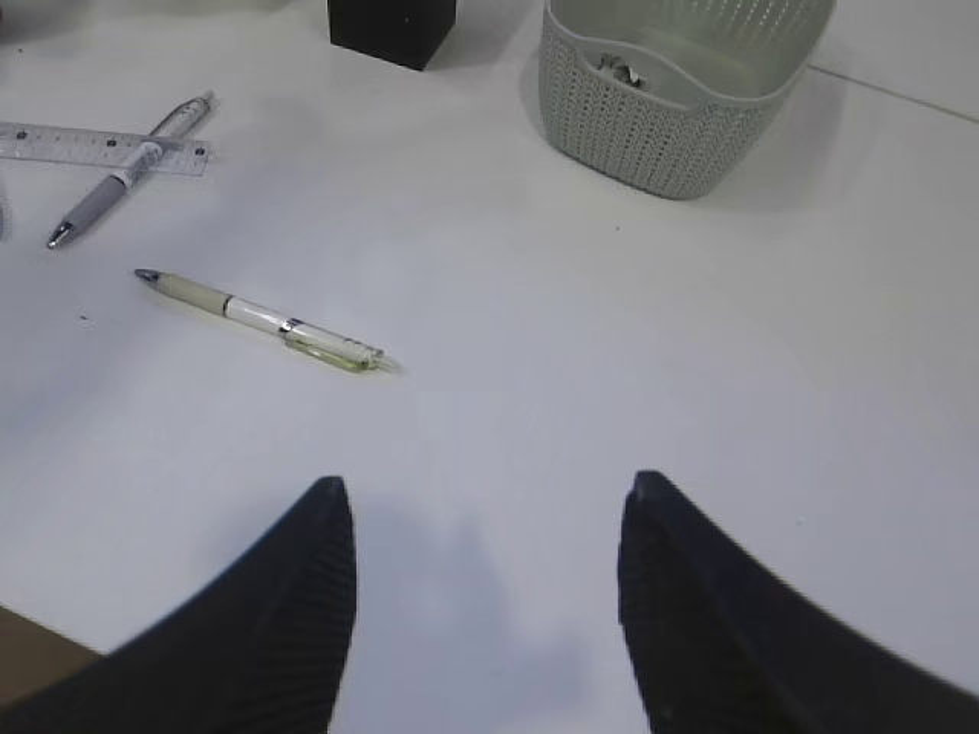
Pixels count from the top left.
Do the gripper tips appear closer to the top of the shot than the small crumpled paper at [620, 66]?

no

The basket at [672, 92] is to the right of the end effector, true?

yes

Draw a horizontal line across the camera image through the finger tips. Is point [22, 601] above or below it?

below

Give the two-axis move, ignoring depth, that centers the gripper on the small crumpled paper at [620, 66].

82 millimeters right, 37 millimeters up

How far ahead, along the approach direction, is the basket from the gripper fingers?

336 millimeters

